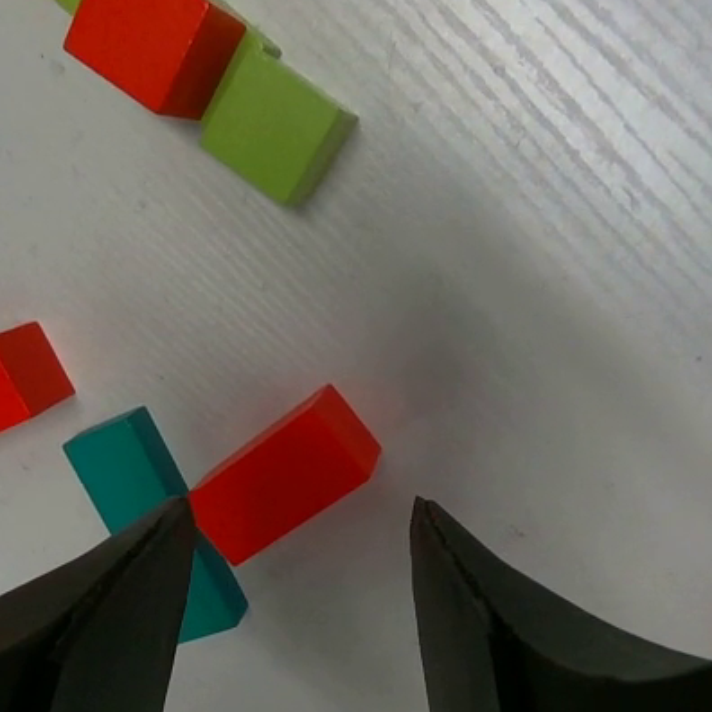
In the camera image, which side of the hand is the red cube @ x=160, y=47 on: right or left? Left
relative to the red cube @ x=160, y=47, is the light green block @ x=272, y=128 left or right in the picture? Right
